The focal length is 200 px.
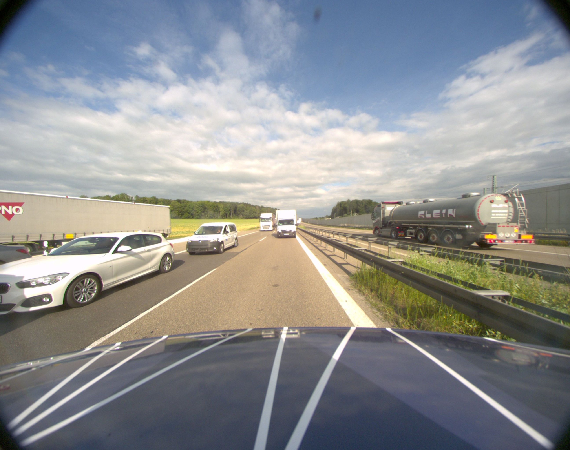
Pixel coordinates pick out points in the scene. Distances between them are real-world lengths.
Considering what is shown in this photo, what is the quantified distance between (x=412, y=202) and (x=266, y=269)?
18.8 metres

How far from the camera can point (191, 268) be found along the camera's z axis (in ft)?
26.1

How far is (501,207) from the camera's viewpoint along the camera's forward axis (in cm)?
977

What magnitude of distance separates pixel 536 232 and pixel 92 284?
15543 millimetres

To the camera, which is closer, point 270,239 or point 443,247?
point 443,247

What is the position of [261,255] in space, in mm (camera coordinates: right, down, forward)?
(-1330, 1509, 10623)

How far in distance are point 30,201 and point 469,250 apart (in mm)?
27751

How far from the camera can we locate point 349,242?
54.1 ft

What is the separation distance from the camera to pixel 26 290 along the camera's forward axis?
3.33 metres

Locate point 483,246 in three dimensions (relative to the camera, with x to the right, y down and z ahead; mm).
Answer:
(10334, 1004, 10474)

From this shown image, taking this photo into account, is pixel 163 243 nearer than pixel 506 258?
Yes

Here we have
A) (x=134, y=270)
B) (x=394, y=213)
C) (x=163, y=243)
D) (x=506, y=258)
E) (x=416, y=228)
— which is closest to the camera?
(x=134, y=270)

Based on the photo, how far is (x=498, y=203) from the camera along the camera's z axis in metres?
10.0

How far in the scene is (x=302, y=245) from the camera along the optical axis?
1481 cm

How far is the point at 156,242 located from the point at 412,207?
60.7ft

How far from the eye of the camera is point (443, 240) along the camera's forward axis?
13299mm

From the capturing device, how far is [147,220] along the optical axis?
2074 cm

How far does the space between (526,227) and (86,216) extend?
27233 mm

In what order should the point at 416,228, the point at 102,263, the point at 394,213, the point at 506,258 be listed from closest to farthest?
the point at 102,263, the point at 506,258, the point at 416,228, the point at 394,213

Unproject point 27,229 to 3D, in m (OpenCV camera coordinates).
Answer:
(-16.48, 0.15, 12.76)

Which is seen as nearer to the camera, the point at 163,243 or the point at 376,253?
the point at 163,243

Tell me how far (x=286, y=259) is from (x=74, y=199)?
17.3 metres

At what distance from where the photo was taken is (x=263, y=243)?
56.9 feet
